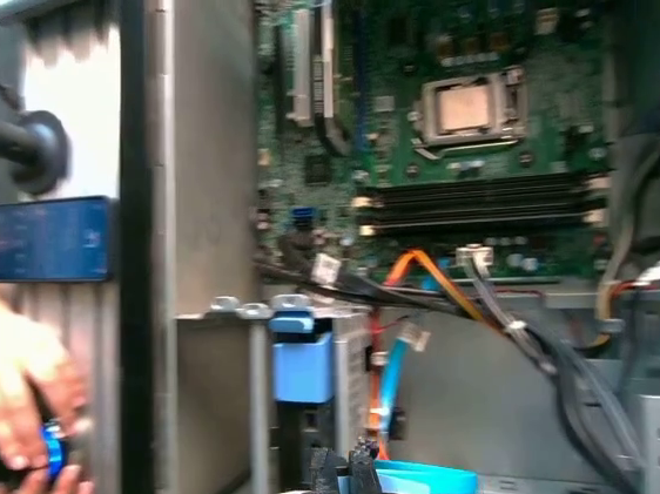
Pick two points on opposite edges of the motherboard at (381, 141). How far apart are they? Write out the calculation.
Physical size ≈ 24.7 cm
Opposite edges: (258, 141), (608, 141)
Size in the image = 608 - 258 = 350 px
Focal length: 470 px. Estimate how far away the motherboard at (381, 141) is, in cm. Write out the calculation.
Distance = focal length · physical size / size in the image = 470 · 24.7 / 350 = 33.2 cm
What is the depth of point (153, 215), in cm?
21.7
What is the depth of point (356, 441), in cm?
23.5
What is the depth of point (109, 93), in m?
0.44
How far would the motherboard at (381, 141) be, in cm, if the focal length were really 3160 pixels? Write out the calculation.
Distance = focal length · physical size / size in the image = 3160 · 24.7 / 350 = 223.0 cm
